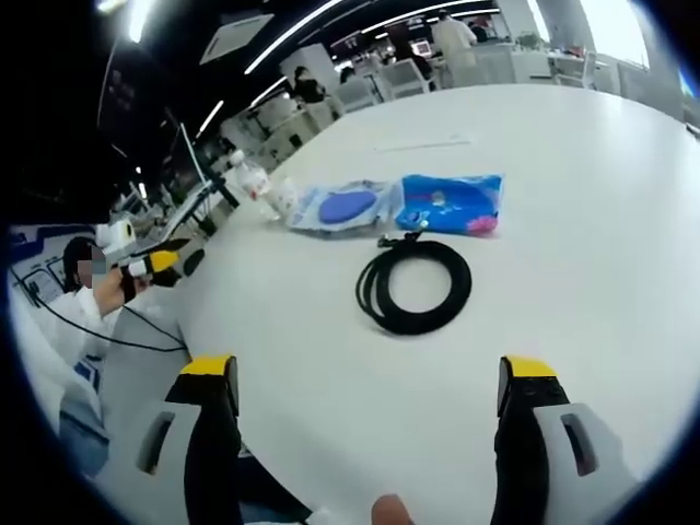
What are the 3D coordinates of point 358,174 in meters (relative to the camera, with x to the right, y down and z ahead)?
(-0.008, -0.167, 0.452)

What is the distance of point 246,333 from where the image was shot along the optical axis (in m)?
0.28

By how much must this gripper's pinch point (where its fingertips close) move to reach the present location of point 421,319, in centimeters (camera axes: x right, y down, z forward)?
(3.9, -0.1, 6.0)

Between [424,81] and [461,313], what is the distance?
2750 millimetres

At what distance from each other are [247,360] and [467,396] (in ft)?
0.83

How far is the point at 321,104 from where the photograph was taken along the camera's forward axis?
10.111 feet

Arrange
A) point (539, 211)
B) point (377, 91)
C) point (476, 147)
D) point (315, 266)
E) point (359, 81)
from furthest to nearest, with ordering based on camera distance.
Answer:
point (377, 91)
point (359, 81)
point (476, 147)
point (315, 266)
point (539, 211)

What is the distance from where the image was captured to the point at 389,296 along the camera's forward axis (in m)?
0.21

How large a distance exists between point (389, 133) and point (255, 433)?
0.67 m

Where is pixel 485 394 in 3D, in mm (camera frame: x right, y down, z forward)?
(90, 101, 130)

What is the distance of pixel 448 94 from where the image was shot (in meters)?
0.67

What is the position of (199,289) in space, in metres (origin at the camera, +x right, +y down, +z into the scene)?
(-0.393, 0.080, 0.456)

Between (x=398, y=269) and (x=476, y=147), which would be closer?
(x=398, y=269)

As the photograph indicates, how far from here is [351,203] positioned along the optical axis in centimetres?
35.8

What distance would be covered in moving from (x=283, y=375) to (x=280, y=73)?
208.57 inches

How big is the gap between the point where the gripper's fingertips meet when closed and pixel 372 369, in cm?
7.1

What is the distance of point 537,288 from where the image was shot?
0.16 m

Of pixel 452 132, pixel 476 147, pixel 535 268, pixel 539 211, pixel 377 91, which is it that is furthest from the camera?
pixel 377 91

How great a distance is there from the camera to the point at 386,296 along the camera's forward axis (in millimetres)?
216

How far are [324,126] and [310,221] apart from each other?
3.68 m

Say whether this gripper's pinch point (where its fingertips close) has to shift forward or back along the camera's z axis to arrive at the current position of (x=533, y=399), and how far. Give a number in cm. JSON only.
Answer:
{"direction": "back", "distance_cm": 7.3}

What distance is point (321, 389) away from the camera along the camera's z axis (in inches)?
7.40

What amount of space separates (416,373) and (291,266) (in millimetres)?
241

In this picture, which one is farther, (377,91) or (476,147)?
(377,91)

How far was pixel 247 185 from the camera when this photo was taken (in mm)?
415

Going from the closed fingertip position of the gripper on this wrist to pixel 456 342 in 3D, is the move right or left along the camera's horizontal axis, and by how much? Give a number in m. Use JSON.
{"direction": "right", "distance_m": 0.065}

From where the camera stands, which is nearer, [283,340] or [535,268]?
[535,268]
